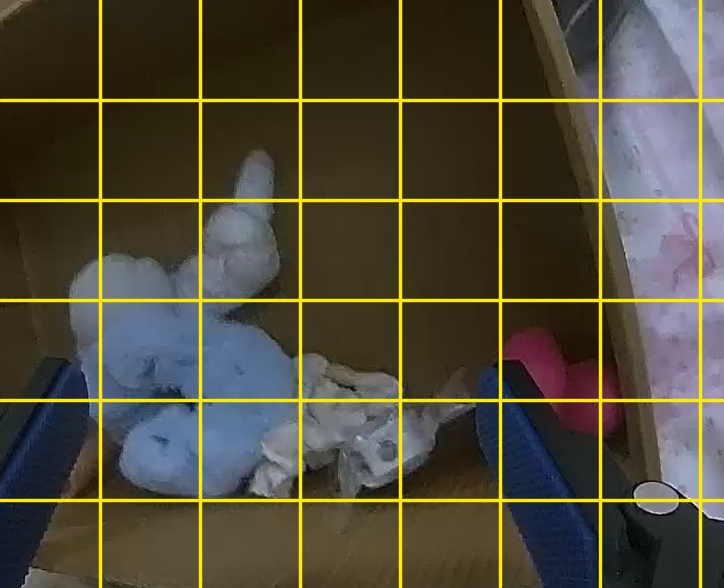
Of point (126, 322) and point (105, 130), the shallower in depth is point (126, 322).
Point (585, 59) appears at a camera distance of 0.24 meters.
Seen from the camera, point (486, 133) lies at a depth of 0.22 meters.
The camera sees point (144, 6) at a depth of 0.19 meters.
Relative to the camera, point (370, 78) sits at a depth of 0.23 meters.
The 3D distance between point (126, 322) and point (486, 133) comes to 0.15 meters.
